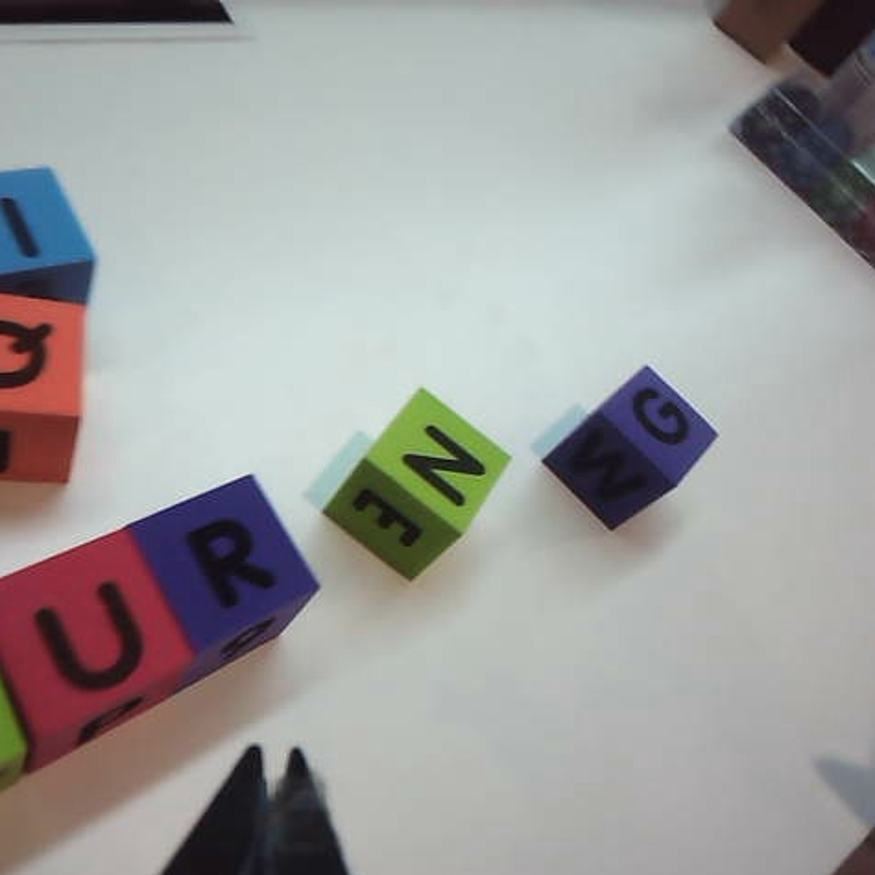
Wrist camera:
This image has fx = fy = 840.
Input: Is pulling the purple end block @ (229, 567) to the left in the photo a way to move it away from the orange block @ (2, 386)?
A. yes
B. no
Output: B
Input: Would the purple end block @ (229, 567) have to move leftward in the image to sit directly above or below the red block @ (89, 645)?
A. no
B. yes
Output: B
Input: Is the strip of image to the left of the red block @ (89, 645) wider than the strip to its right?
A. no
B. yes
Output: A
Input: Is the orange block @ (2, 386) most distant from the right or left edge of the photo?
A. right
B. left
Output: A
